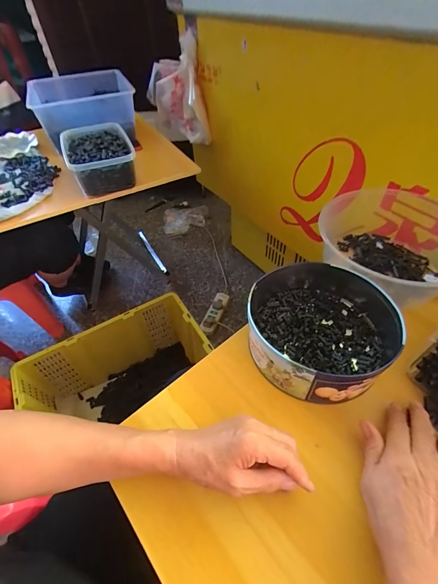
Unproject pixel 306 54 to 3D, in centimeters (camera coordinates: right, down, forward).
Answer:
(25.6, -69.2, 85.1)

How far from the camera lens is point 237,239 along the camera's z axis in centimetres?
138.7

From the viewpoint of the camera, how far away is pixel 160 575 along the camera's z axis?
0.280 metres

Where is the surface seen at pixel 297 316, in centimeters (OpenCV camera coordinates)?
(12.0, 3.7, 44.7)

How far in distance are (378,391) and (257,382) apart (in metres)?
0.157

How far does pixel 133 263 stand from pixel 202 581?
124.1cm

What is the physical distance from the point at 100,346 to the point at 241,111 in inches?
36.08

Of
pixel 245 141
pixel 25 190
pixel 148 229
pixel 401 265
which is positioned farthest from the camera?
pixel 148 229

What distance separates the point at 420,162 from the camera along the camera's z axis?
3.612 feet

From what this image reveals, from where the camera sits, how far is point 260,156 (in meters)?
1.228

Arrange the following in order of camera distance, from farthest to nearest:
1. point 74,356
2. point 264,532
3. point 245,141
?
point 245,141, point 74,356, point 264,532

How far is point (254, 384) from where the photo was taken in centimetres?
39.7

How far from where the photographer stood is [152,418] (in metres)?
0.381

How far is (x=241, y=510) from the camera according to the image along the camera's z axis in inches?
12.04

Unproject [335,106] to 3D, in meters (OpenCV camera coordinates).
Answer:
(0.405, -0.642, 1.012)

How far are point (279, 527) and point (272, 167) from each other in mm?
1274

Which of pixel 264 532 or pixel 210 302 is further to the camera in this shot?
pixel 210 302

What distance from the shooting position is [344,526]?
11.73 inches

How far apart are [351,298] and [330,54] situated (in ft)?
2.640

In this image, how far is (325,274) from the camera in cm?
50.8

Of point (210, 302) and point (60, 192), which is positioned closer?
point (60, 192)

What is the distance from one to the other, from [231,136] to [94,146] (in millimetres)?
584
